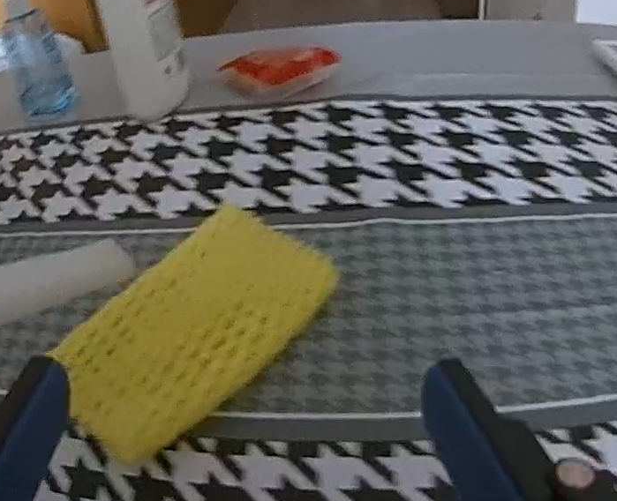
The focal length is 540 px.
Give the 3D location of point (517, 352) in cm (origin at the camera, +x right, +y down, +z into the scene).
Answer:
(8.0, 3.9, 19.4)

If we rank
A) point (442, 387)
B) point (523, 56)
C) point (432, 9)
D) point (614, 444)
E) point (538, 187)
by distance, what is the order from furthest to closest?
point (432, 9)
point (523, 56)
point (538, 187)
point (614, 444)
point (442, 387)

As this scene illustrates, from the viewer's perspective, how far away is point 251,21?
2.799 metres

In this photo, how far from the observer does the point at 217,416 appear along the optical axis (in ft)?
0.604

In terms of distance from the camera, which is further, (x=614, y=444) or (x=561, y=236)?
(x=561, y=236)

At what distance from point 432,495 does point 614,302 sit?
0.117 metres

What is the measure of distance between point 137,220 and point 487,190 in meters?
0.183

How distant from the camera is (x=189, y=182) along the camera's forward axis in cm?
29.7

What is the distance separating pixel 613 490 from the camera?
0.072 m

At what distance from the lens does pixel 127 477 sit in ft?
0.543

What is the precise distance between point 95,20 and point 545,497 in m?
1.548

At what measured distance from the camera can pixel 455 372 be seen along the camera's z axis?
0.362 feet

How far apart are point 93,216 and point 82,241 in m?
0.021

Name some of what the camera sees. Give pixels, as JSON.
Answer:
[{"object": "yellow foam net", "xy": [196, 330]}]

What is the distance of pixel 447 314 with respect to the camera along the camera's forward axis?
211 mm

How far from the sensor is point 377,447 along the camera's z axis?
17.1cm

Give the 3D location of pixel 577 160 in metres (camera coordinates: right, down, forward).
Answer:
(0.158, -0.050, 0.284)

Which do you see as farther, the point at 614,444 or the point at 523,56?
the point at 523,56
